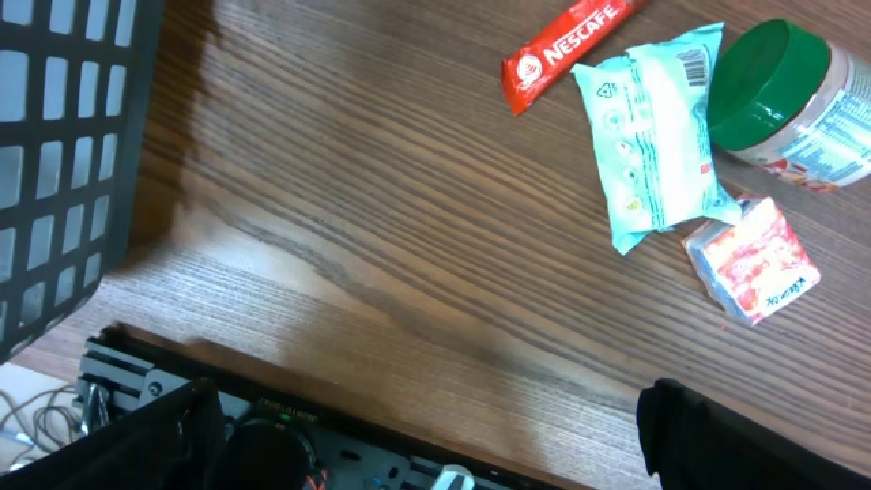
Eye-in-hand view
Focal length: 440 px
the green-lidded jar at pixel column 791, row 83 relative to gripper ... 0.176m to the right, 0.049m up and 0.159m forward
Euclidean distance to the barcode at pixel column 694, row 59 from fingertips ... 0.248m
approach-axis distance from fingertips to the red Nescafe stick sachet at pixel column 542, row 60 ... 0.217m
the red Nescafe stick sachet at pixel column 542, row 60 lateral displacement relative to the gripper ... 0.064m to the right
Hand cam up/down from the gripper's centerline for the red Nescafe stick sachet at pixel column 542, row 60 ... up
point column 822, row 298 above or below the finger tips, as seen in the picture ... above
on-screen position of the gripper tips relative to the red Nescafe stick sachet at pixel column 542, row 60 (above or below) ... below
